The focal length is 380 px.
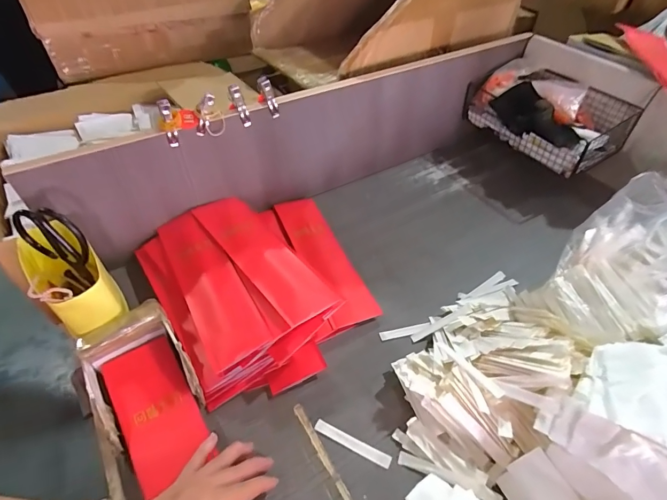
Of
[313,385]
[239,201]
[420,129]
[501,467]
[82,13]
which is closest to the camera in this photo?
[501,467]

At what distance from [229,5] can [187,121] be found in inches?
27.10

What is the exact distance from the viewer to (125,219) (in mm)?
556

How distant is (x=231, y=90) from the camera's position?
0.526 m

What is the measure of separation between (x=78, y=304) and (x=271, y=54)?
0.735 m

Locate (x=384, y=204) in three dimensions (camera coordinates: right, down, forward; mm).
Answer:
(96, -87, 723)

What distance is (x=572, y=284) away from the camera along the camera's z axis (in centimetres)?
48.2

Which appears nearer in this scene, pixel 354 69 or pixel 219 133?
pixel 219 133

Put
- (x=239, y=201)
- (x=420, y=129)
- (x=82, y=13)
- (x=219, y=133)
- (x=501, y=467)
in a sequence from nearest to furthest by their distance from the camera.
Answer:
(x=501, y=467), (x=219, y=133), (x=239, y=201), (x=420, y=129), (x=82, y=13)

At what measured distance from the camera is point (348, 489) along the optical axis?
1.331 feet

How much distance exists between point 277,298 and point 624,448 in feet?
1.216

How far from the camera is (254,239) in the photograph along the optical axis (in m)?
0.557

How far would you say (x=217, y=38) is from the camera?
1074 mm

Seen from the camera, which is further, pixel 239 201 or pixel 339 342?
pixel 239 201

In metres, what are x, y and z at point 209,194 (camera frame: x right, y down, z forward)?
(-0.200, -0.089, 0.615)

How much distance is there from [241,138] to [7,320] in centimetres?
151.4

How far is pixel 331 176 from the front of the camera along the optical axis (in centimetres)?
73.2

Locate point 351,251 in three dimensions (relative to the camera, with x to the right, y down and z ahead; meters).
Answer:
(0.031, 0.002, 0.650)

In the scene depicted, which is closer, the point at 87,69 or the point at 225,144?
the point at 225,144

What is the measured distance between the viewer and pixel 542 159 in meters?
0.706

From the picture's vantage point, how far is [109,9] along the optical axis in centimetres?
94.6

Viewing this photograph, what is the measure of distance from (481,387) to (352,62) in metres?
0.547

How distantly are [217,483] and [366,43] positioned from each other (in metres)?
0.664
